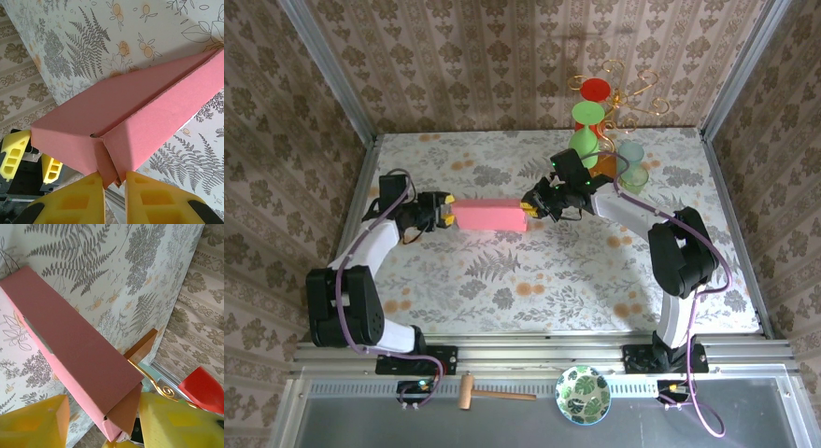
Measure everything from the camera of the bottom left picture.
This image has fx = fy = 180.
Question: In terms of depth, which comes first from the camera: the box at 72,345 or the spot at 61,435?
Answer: The spot at 61,435 is the nearer one.

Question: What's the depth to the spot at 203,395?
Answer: The camera is 17.6 inches from the spot at 203,395.

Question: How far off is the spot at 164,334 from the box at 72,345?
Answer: I get 27.6 inches.

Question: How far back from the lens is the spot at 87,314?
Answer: Its depth is about 10.1 inches.

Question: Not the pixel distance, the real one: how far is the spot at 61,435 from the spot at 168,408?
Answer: Looks like 1.8 inches.

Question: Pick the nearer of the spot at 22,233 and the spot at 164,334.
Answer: The spot at 22,233 sits closer.

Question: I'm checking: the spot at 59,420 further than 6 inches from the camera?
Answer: no

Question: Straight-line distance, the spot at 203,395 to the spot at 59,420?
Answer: About 18.0 inches.

